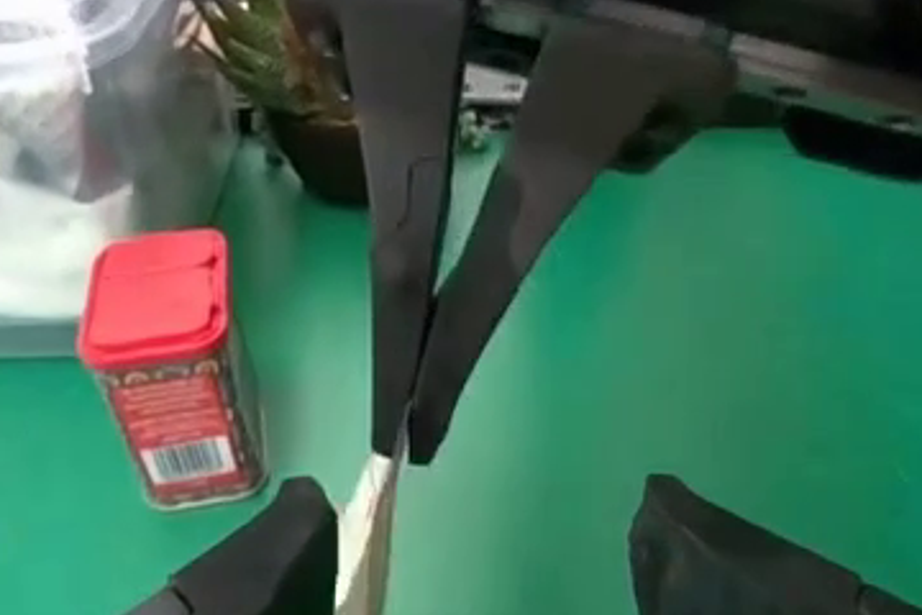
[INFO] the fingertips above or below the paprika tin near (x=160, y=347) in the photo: below
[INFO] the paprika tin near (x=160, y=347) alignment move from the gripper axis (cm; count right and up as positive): -9.1, -2.7
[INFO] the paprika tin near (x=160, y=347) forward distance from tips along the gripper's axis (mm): 161
